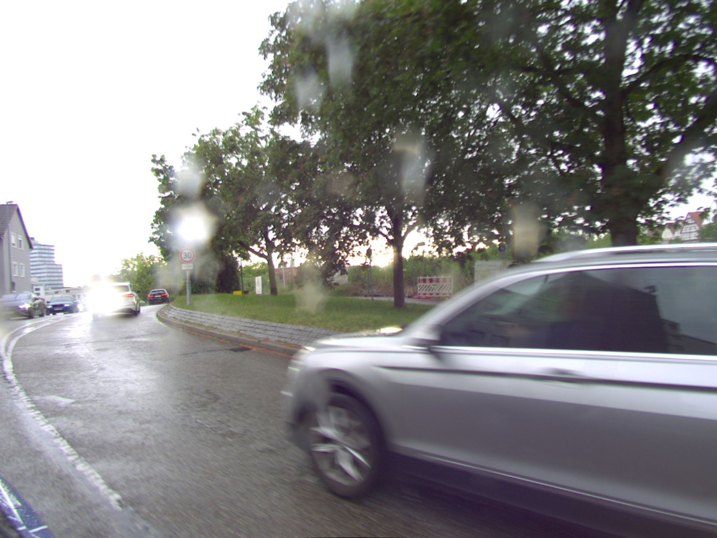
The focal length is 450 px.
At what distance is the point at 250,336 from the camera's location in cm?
992

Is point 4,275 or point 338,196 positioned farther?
point 4,275

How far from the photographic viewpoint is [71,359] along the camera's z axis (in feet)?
29.0

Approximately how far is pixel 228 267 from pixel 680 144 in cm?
3064

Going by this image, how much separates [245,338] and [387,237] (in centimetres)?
826

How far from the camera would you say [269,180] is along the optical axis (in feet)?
53.5

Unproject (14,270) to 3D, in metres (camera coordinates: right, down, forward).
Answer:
(-33.47, 0.15, 43.31)

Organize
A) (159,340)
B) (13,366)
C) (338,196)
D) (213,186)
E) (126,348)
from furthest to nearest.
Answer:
1. (213,186)
2. (338,196)
3. (159,340)
4. (126,348)
5. (13,366)

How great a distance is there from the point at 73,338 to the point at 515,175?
40.4 ft

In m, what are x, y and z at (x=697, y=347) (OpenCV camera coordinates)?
(2.05, 0.46, 2.72)

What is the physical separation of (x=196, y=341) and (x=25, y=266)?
154ft

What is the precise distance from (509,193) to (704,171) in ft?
13.7

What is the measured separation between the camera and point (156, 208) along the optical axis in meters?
22.5

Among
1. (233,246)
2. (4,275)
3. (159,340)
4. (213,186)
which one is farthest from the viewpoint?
(4,275)

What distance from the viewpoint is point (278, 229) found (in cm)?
1492

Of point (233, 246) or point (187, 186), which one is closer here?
point (187, 186)

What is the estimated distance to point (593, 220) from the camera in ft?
19.2

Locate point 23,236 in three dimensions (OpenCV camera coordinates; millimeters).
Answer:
(-34860, -3284, 46379)

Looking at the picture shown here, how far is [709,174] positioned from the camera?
8406 millimetres

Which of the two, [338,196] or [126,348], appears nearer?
[126,348]

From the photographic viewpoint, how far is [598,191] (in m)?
6.28

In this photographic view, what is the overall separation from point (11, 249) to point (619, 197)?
50.9 meters

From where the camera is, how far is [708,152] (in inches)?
284
